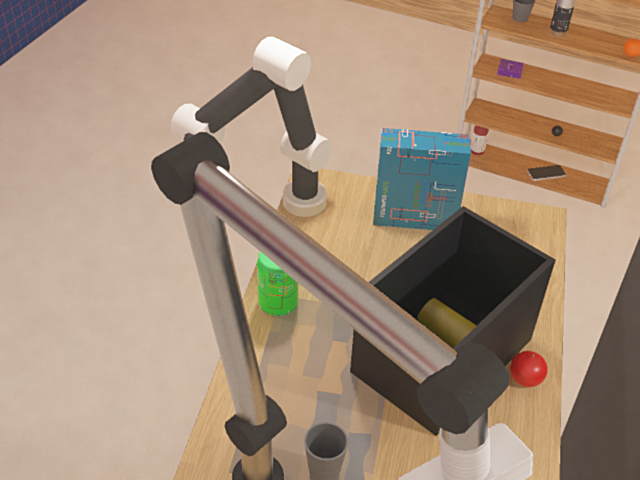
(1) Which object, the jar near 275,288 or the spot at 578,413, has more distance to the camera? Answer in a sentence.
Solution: Of the jar near 275,288 and the spot at 578,413, the one sitting further away is the spot at 578,413.
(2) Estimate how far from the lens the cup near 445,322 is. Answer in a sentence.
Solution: The camera sees the cup near 445,322 at a depth of 1.54 m.
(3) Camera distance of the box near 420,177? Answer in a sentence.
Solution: Measured from the camera, the box near 420,177 is 1.80 m away.
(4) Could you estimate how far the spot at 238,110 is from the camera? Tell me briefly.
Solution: The depth of the spot at 238,110 is 1.68 m.
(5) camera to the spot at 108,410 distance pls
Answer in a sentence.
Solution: The estimated depth of the spot at 108,410 from the camera is 2.65 m.
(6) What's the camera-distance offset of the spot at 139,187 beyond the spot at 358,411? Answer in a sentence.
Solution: The range offset of the spot at 139,187 beyond the spot at 358,411 is 1.83 m.
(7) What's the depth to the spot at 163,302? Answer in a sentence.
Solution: From the lens, the spot at 163,302 is about 2.96 m away.
